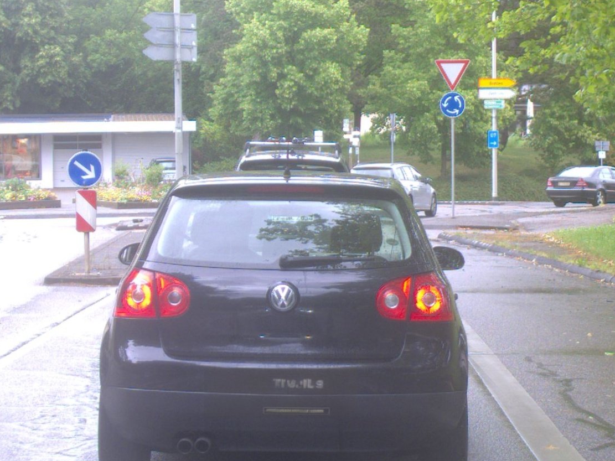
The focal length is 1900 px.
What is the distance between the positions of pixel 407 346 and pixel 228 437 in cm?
87

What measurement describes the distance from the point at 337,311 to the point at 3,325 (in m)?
9.57

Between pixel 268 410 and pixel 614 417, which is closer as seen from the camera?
pixel 268 410

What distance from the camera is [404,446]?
822 centimetres

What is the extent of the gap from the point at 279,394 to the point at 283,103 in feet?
232

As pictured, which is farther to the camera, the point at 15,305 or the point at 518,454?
the point at 15,305

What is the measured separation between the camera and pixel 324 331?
27.1 ft

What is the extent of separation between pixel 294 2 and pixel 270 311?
71406 mm

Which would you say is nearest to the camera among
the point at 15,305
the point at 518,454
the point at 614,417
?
the point at 518,454

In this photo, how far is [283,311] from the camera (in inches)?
322

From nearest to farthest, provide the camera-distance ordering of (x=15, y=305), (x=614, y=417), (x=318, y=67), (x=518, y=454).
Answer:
1. (x=518, y=454)
2. (x=614, y=417)
3. (x=15, y=305)
4. (x=318, y=67)

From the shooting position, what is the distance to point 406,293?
8.25m

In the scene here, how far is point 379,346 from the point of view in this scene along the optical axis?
27.0ft

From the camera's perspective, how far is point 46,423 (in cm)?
1103

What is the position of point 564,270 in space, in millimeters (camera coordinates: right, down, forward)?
(3652, 572, 27028)

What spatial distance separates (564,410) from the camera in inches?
474

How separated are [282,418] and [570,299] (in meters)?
13.8

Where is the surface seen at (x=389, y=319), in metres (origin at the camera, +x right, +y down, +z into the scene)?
(0.34, 0.37, 7.96)

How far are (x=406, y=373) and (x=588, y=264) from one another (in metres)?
19.1

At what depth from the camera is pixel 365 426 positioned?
8.25 m

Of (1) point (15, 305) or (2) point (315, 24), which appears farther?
(2) point (315, 24)

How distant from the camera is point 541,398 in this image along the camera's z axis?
12583 mm

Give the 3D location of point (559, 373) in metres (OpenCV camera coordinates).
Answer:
(1.86, 1.05, 14.03)
